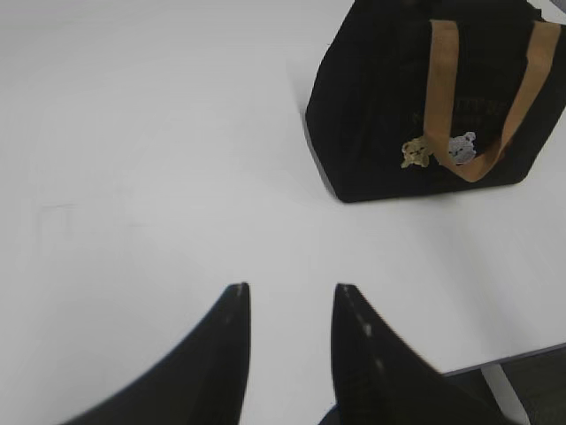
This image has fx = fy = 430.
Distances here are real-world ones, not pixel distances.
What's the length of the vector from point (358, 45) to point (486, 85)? 0.106 m
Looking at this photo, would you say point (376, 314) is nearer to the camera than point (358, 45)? Yep
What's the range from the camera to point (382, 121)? About 0.358 m.
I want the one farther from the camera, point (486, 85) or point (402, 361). point (486, 85)
